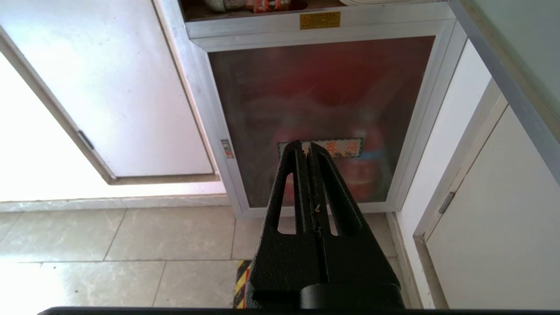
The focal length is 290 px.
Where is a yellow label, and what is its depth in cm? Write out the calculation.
Position in the image: (323, 20)
Edges: (300, 21), (340, 19)
Size in pixels = sqrt((340 - 300)^2 + (21 - 19)^2) = 40 px
Real size ≈ 9.2 cm
Depth = focal length * real size / size in pixels = 290 * 9.2 / 40 = 66.7 cm
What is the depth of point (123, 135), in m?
1.199
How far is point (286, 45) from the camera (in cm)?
70.0
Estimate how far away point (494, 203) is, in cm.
65.3
